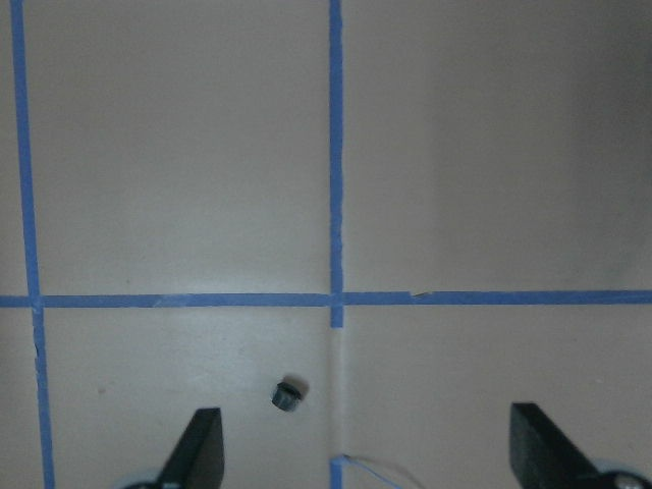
[request] Point (139,160) and point (237,196): distance (mm)? Digits only.
[reply] 81
[request] Can you tell how far point (212,230) is from the camera (mm)? Digits only.
[reply] 359
[request] Where along the depth axis is point (11,20), counting from the camera (mm)? Digits only.
[reply] 358
[request] Estimate the camera's range to point (5,350). Report lengths in mm. Digits only.
[reply] 384
[request] At what distance from the camera does point (588,439) appear (mm)? Digits only.
[reply] 348
